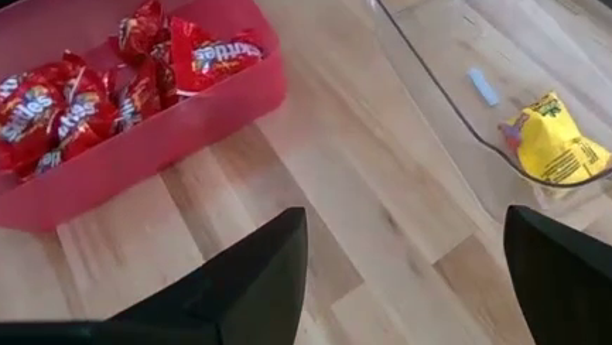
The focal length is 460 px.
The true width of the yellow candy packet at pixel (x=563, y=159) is 4.8cm.
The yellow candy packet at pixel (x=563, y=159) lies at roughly 32.0cm from the camera.
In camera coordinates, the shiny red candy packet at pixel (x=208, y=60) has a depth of 38.9cm.
